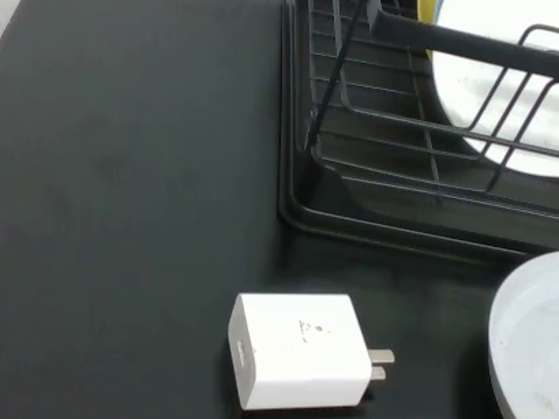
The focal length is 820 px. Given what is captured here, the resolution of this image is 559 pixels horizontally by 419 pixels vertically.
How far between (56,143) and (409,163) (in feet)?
0.70

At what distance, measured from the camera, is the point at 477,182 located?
0.51m

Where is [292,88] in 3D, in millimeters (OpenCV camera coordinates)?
(9, -82, 555)

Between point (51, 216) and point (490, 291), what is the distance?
0.806 feet

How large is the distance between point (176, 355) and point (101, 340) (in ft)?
0.11

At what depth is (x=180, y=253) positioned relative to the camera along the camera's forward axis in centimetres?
43.5

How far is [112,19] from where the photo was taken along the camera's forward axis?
23.69 inches

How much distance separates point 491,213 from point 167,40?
0.27 meters

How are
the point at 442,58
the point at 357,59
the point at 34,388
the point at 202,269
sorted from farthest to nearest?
1. the point at 357,59
2. the point at 442,58
3. the point at 202,269
4. the point at 34,388

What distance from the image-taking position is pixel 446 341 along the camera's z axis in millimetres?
430

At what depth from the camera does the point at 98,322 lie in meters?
0.39

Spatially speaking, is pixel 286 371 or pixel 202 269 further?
pixel 202 269

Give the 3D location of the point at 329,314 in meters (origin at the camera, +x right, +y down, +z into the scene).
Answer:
(0.023, 0.049, 0.383)

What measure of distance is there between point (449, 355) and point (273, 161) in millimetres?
167

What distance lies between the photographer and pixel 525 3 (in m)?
0.46

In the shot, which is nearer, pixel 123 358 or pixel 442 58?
pixel 123 358

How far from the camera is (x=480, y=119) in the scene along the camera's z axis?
1.656 feet

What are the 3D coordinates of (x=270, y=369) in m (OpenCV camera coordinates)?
(-0.004, 0.069, 0.355)

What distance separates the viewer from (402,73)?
1.987 feet

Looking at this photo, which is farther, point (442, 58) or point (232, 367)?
point (442, 58)

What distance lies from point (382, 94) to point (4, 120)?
25.0 cm

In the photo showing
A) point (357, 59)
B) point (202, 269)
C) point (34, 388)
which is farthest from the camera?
point (357, 59)

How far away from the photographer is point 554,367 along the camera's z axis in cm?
42.9
